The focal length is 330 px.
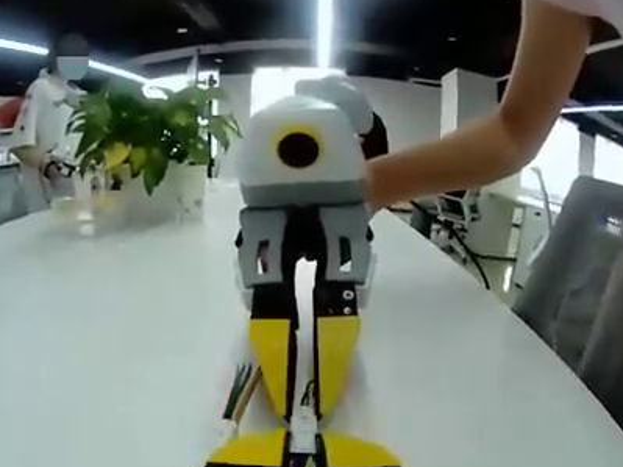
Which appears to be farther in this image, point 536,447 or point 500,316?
point 500,316

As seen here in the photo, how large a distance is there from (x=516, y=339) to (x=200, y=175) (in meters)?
0.61

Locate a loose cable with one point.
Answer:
[239, 391]

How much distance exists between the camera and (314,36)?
428.2cm

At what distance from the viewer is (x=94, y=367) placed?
6.83 inches

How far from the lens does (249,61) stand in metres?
5.00

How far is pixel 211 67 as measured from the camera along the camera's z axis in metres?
5.05

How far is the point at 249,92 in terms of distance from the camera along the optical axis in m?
5.17

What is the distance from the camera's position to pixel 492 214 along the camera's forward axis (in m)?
3.49

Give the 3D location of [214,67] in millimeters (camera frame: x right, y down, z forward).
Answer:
(-1650, -2922, 5050)

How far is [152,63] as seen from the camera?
4862 mm

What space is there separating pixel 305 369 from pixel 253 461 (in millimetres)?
125

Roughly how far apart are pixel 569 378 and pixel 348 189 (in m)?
0.22

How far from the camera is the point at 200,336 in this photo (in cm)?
22.9

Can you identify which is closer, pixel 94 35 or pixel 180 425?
pixel 180 425

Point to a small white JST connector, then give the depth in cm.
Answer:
(303, 430), 11.2 cm

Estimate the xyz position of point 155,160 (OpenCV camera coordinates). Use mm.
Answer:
(-284, -142, 547)

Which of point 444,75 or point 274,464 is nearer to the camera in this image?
point 274,464

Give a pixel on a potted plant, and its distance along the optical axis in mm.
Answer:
[149, 131], 545 mm

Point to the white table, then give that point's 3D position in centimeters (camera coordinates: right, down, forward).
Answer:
(47, 360), at (-19.4, 8.4, 16.9)

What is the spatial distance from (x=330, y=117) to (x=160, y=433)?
0.19 meters
